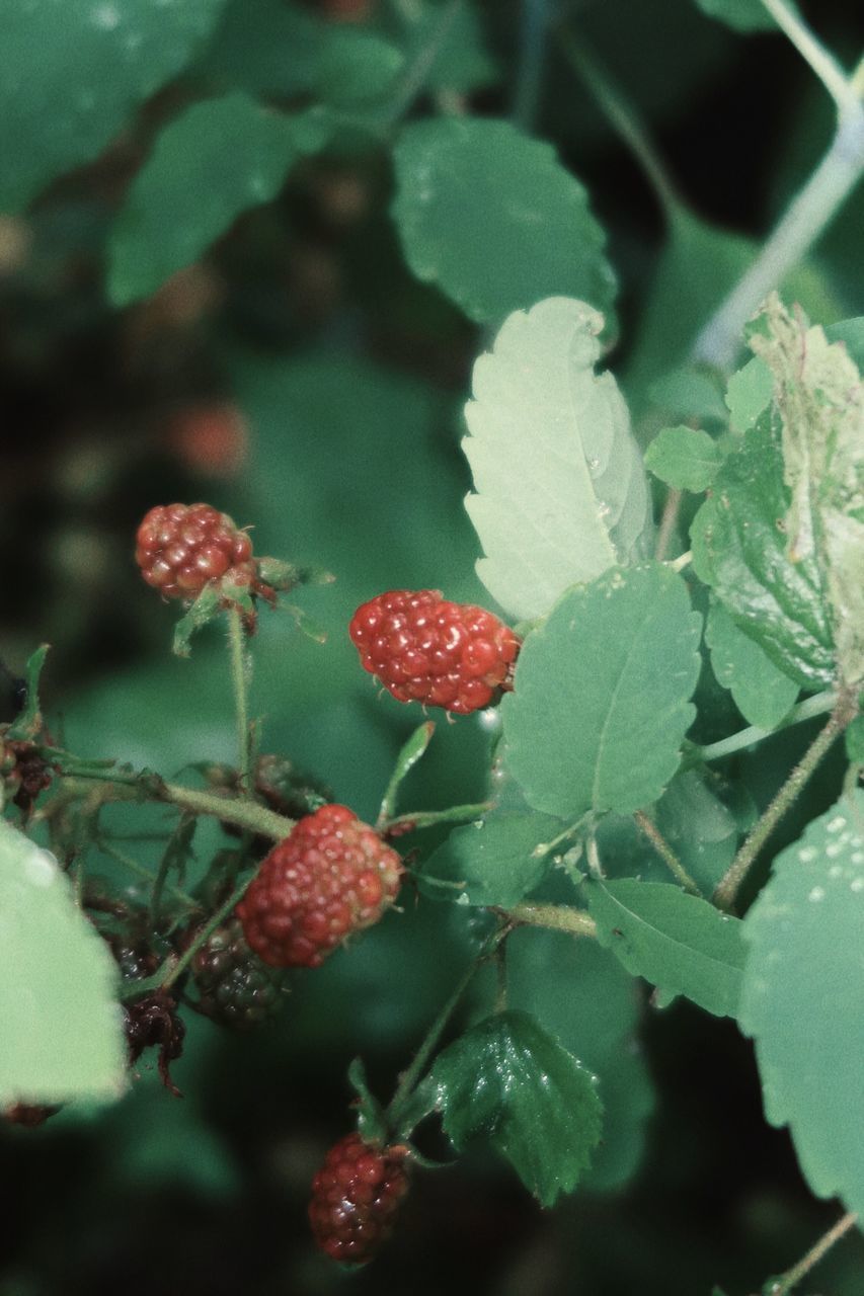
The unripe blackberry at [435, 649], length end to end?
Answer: 20 mm
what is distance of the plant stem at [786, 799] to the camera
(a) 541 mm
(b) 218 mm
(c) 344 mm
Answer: (b) 218 mm
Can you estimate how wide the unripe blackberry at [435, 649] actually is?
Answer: 12 mm
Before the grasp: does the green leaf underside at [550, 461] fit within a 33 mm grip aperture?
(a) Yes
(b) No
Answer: (a) Yes
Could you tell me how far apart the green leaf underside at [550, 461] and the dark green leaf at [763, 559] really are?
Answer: 31 mm
